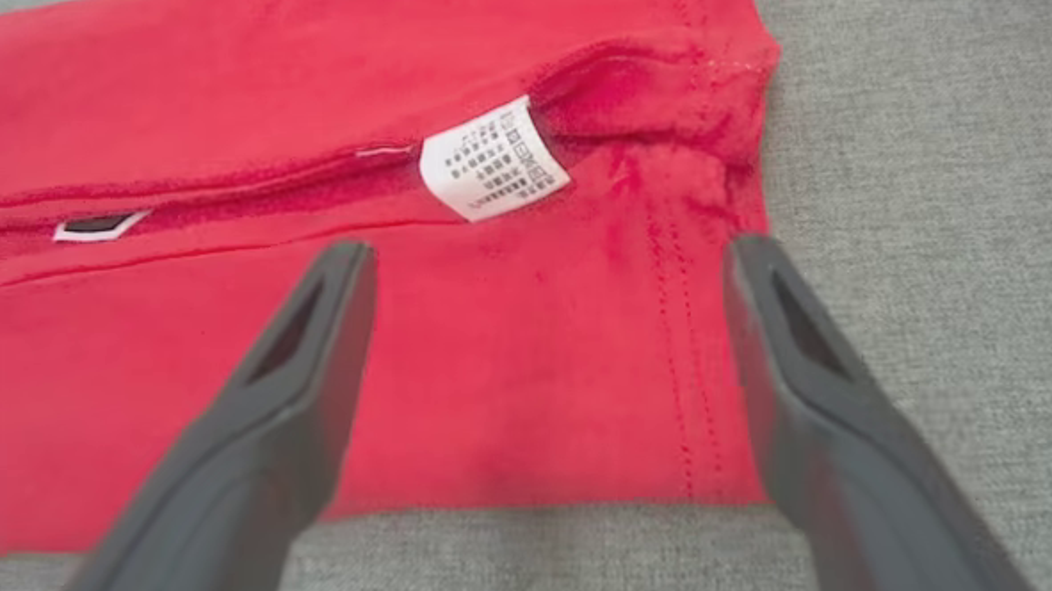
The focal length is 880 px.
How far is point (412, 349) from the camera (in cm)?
17.3
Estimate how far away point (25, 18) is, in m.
0.24
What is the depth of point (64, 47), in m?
0.23
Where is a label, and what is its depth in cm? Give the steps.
Position in the image: (485, 161)
Endpoints: (432, 191), (543, 142)
Apparent size = √((543 - 432)² + (191 - 142)²) = 121 px
Actual size ≈ 2.5 cm
Depth = focal length · actual size / apparent size = 880 · 2.5 / 121 = 18.2 cm
